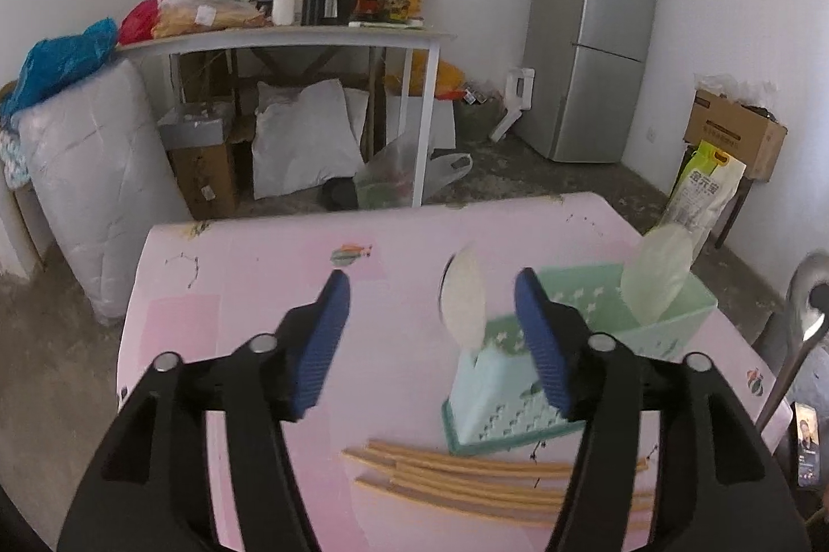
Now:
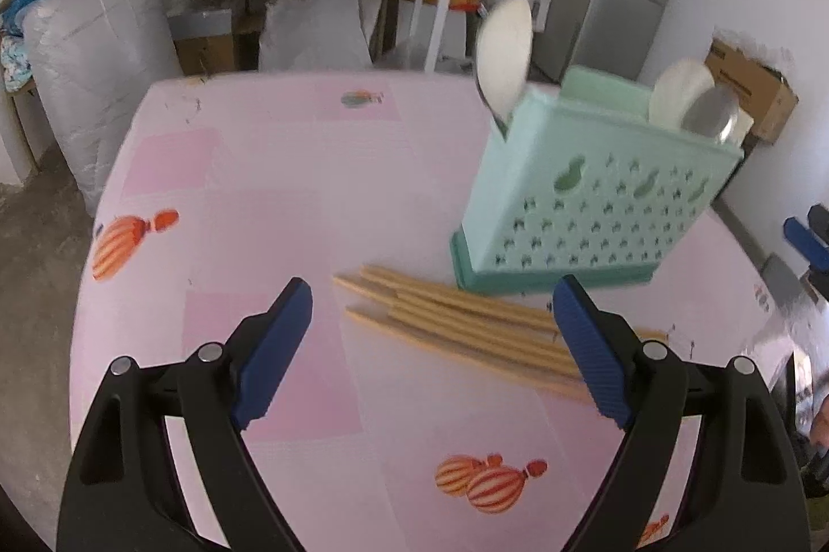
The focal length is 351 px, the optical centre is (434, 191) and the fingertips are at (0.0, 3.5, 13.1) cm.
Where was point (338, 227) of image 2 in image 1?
[341, 406]
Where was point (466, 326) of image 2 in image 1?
[458, 486]
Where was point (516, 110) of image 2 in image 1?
[480, 354]
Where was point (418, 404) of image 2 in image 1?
[420, 548]
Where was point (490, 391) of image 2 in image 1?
[481, 534]
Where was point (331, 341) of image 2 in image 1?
[344, 508]
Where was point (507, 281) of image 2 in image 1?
[492, 445]
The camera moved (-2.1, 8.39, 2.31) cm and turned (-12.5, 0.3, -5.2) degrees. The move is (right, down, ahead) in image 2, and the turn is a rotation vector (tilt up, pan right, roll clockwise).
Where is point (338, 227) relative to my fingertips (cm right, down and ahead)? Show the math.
Same point in image 1: (341, 406)
Lens distortion: too large to triangulate
Depth: about 24.4 cm
Right of the camera: about -6.9 cm
Down from the camera: about 2.6 cm
Offset = (right, down, depth) - fingertips = (-6.9, 2.6, 24.4) - (0.0, 3.5, 13.1) = (-6.9, -0.9, 11.3) cm
Is that point where the fingertips would close? no
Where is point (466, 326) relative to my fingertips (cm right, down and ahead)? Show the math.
Same point in image 1: (458, 486)
Lens distortion: too large to triangulate
Depth: about 20.1 cm
Right of the camera: about 1.9 cm
Down from the camera: about 8.2 cm
Offset = (right, down, depth) - fingertips = (1.9, 8.2, 20.1) - (0.0, 3.5, 13.1) = (1.9, 4.7, 7.0) cm
Is that point where the fingertips would close? no
